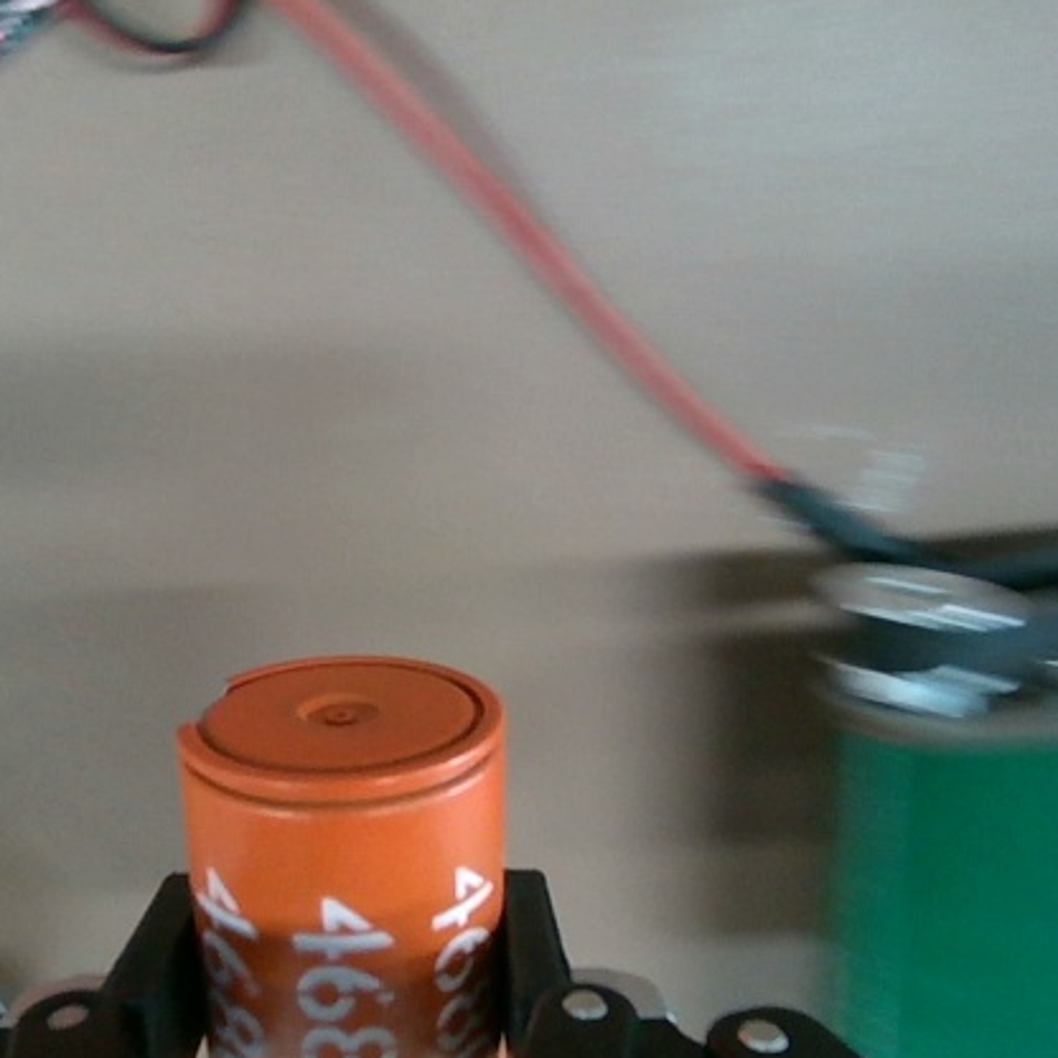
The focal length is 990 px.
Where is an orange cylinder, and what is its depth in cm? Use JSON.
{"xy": [344, 782], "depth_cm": 11.6}
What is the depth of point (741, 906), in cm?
27.3
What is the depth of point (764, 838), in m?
0.27
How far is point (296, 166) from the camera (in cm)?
21.4
